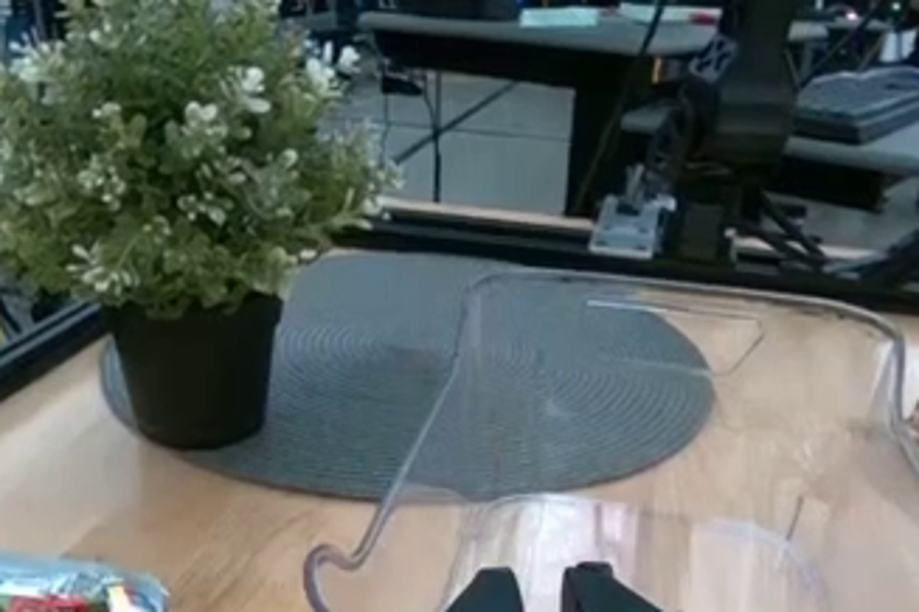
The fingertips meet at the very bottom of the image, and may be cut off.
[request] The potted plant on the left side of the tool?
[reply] Yes
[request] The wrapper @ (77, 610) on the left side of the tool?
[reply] Yes
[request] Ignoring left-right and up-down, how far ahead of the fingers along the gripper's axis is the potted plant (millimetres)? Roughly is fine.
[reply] Approx. 279 millimetres
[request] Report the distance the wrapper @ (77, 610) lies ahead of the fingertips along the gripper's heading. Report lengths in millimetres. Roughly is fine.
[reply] Approx. 177 millimetres
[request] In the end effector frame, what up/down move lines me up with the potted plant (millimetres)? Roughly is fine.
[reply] Up: 27 millimetres
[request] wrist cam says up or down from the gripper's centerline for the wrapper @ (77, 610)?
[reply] Down
